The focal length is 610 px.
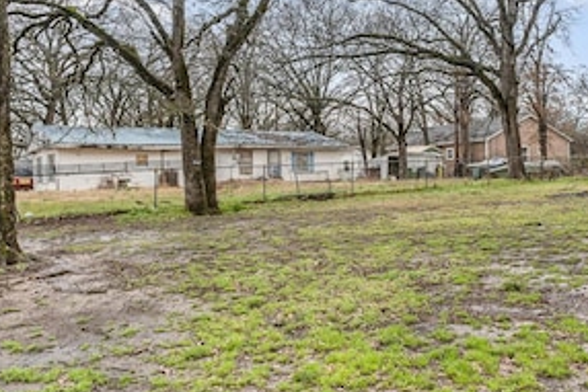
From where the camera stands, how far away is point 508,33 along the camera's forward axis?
2183cm

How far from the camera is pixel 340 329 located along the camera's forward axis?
4.38 meters

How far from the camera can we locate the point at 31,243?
422 inches

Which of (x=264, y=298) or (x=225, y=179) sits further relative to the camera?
(x=225, y=179)

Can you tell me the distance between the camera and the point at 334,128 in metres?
49.4

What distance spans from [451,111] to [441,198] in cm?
2469

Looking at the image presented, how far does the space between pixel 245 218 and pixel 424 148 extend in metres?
35.8

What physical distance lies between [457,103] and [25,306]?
1282 inches

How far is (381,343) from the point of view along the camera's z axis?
3.96 metres

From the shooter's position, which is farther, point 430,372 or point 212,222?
point 212,222

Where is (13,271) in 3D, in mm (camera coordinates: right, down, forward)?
(-3164, 871, 7647)

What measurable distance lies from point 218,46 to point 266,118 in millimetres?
26930

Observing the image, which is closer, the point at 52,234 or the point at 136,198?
the point at 52,234

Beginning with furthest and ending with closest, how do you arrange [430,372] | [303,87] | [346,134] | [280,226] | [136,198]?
1. [346,134]
2. [303,87]
3. [136,198]
4. [280,226]
5. [430,372]

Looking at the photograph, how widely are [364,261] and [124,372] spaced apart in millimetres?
3685

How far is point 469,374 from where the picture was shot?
324cm

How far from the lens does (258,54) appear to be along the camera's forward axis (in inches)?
1204

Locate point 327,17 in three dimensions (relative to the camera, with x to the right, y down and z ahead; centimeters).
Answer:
(163, -795, 2691)

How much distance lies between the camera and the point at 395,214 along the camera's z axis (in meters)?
12.9

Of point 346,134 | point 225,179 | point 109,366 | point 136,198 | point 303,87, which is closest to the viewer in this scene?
point 109,366

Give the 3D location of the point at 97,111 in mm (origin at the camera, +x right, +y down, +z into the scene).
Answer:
(-12062, -5385, 40876)

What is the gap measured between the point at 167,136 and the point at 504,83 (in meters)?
19.1

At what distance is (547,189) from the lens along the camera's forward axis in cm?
1806
